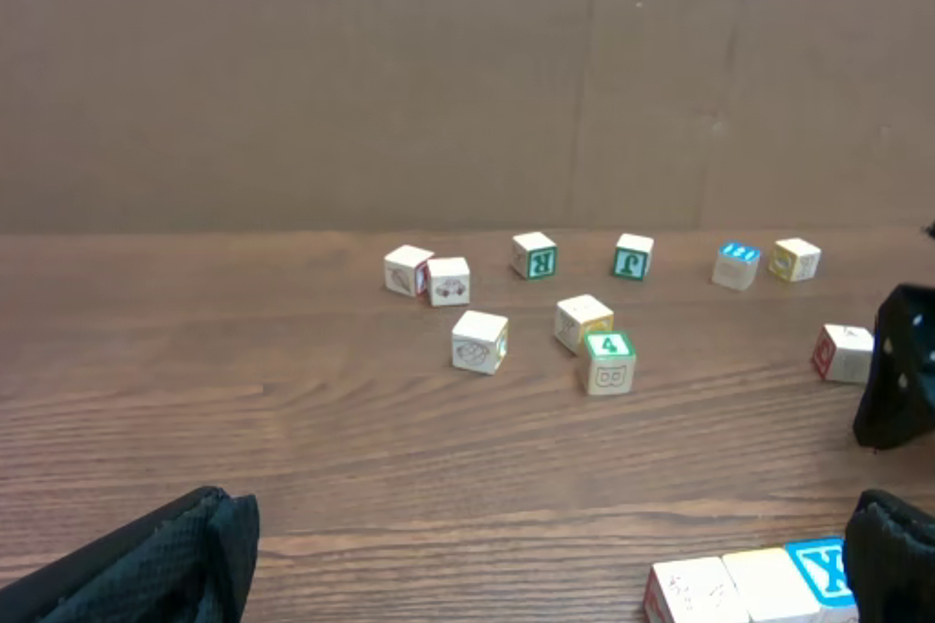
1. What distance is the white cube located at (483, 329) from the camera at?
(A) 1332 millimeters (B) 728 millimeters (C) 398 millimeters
C
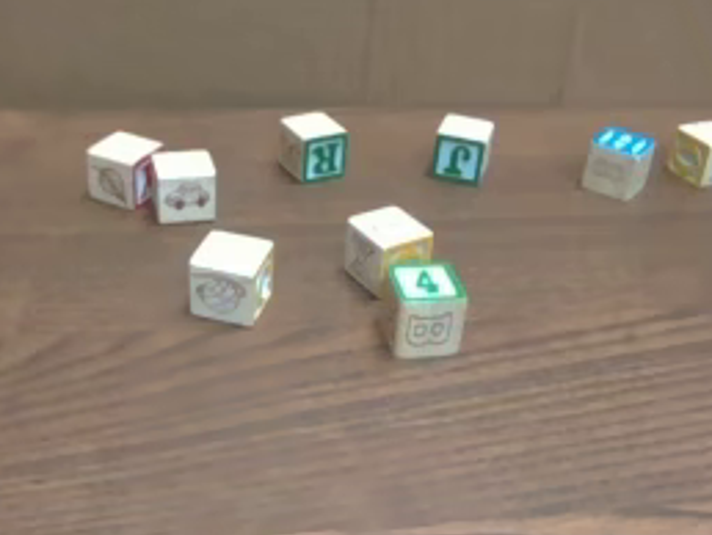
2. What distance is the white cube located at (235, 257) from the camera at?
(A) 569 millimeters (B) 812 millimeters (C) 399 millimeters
C
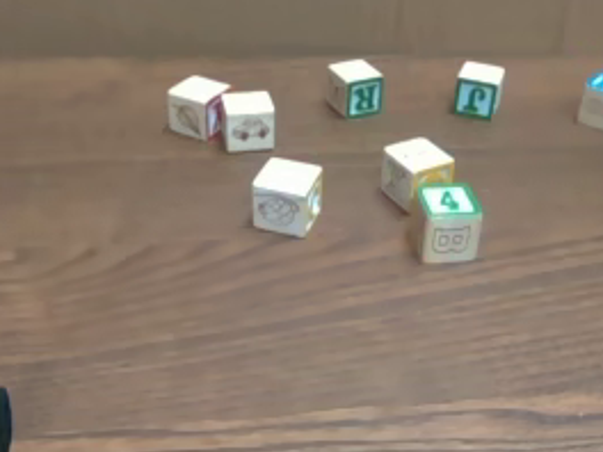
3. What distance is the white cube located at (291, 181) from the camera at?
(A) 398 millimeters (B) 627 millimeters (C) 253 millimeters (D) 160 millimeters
A
